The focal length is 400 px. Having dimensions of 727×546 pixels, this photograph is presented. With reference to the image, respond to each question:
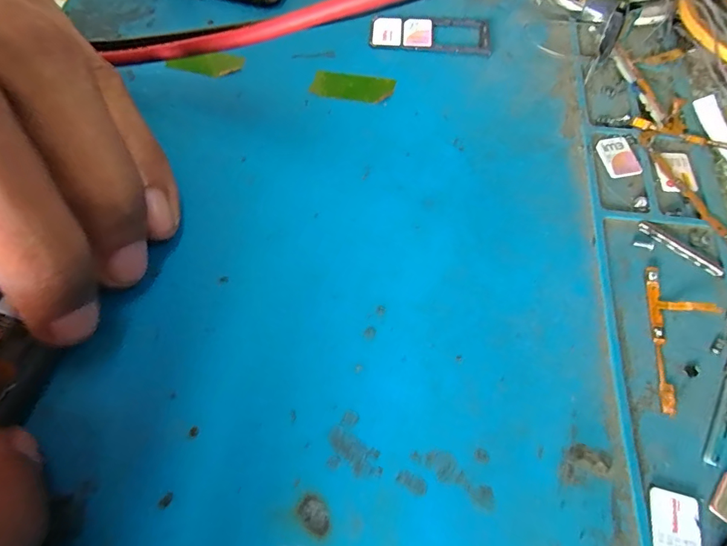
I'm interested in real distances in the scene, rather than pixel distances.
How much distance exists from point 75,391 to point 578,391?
10.7 centimetres

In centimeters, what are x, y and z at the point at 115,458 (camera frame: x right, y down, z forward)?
(-4.9, 3.7, 8.0)

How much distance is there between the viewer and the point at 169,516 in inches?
3.02

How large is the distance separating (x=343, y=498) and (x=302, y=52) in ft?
0.400

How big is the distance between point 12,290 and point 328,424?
60 millimetres

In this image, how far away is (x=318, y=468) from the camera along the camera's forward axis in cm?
8.0

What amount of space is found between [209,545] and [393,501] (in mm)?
35

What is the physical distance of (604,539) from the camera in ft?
0.244

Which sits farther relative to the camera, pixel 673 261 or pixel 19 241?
pixel 673 261

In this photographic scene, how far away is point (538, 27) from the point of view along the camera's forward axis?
0.132 metres

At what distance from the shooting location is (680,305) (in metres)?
0.092

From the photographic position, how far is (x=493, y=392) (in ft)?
0.283

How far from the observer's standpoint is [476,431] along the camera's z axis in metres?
0.083

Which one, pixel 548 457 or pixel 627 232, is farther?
pixel 627 232

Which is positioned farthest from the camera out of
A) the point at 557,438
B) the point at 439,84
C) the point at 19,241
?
the point at 439,84

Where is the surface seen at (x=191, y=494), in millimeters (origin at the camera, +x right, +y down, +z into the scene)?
(-33, 43, 78)

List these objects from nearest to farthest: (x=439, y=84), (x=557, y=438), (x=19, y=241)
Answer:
(x=19, y=241)
(x=557, y=438)
(x=439, y=84)

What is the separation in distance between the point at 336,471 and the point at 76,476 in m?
0.051

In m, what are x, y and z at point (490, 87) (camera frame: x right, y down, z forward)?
(0.038, -0.056, 0.121)

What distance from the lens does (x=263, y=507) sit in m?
0.077

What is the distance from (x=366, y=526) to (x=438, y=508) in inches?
0.55

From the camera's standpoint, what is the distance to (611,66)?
0.402 feet

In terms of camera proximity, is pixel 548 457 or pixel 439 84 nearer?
pixel 548 457
